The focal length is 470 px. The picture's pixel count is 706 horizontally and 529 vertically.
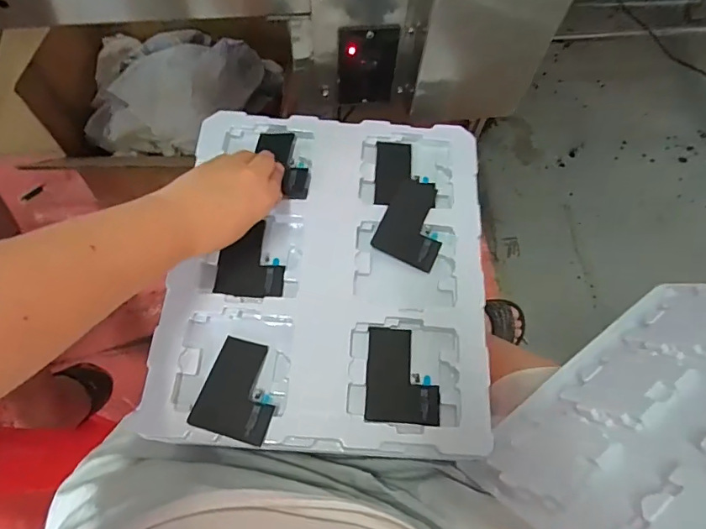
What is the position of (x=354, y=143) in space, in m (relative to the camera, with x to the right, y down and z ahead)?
(0.001, -0.123, 0.476)

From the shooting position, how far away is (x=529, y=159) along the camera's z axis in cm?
122.0

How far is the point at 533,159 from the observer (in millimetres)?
1223

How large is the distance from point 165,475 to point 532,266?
36.51 inches

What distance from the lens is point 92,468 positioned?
0.452 meters

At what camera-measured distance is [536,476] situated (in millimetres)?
396

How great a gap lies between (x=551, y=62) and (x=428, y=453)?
1.269m

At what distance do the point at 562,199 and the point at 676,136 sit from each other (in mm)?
380

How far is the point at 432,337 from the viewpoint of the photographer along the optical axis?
40.8cm

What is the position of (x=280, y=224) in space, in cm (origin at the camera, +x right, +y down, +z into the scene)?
(-6.9, -3.8, 44.6)

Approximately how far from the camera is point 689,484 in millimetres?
313

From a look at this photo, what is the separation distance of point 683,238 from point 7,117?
1.814 metres

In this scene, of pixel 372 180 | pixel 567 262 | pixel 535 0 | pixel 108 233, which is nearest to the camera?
pixel 108 233

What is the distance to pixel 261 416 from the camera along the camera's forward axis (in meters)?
0.366

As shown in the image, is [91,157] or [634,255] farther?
[634,255]

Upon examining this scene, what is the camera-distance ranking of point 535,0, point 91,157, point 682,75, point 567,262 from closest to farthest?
point 535,0 → point 91,157 → point 567,262 → point 682,75

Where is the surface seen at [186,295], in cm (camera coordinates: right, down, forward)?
(-14.4, 2.7, 40.8)

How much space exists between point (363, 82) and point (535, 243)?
78.0 cm

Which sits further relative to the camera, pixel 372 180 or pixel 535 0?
pixel 372 180

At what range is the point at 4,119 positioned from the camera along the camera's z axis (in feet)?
4.292

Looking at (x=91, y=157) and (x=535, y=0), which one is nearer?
(x=535, y=0)

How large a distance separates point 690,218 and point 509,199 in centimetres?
45.0

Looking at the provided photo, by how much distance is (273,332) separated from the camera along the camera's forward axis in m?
0.403
